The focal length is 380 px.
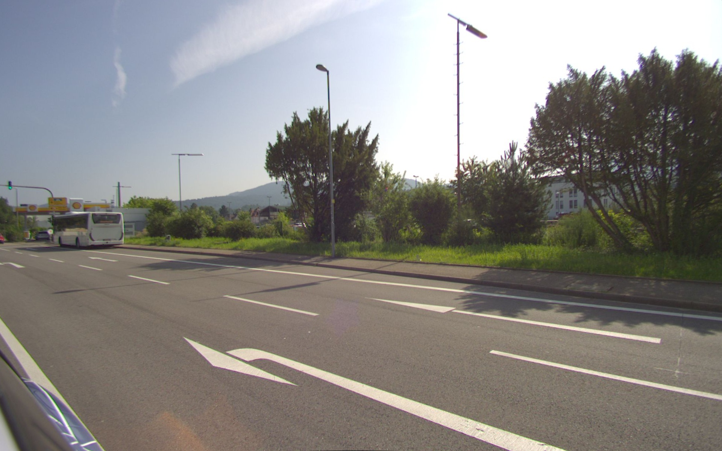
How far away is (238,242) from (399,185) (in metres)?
13.9

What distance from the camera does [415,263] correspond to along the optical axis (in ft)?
42.9

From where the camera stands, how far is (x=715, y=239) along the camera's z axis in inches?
391

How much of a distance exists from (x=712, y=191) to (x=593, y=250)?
3.48m

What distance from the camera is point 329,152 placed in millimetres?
18935

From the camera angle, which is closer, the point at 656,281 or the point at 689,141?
the point at 656,281

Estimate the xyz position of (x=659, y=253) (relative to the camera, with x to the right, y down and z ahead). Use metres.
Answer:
(8.59, 0.80, 10.63)

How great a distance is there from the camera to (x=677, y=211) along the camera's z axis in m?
10.7

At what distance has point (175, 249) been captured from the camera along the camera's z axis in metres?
26.9

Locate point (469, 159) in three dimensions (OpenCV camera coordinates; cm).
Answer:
(1130, -617, 3700)

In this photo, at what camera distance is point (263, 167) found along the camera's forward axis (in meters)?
23.4

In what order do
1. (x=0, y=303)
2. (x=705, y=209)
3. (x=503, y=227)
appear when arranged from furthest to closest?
(x=503, y=227)
(x=705, y=209)
(x=0, y=303)

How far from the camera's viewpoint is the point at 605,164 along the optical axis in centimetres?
1162

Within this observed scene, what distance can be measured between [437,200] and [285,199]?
32.3 ft

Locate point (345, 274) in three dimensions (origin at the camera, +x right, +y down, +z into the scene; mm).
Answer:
(-337, 1581, 12222)

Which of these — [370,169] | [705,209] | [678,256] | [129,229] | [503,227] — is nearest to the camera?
[678,256]

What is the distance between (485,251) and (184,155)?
140ft

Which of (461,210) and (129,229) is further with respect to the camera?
(129,229)

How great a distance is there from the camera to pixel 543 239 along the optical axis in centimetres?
1521

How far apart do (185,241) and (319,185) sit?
57.9 feet

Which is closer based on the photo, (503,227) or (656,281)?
(656,281)

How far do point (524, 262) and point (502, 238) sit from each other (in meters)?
5.31

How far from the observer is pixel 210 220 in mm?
36165
